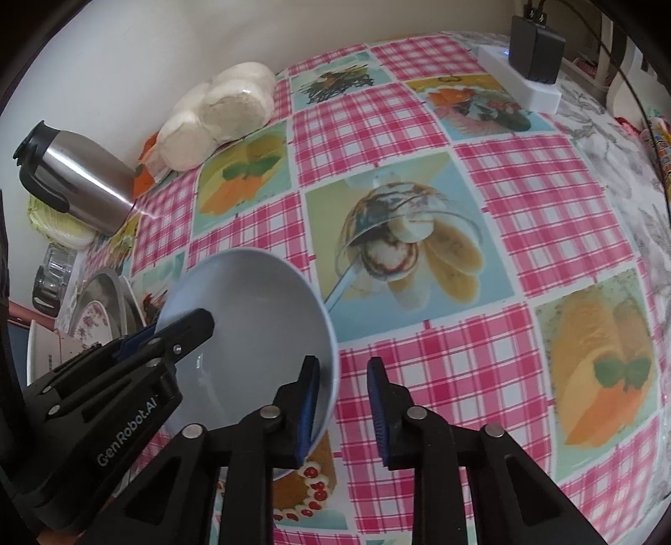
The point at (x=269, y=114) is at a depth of 219 mm.
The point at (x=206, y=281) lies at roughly 130 mm from the camera.
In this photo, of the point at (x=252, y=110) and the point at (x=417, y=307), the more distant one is the point at (x=252, y=110).
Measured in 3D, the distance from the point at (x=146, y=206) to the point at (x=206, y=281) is 282 mm.
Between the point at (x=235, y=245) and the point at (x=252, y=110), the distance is 152 mm.
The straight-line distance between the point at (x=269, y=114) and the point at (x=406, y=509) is 357 mm.
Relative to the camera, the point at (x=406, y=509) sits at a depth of 107 mm.
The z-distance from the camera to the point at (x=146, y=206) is 278 mm.
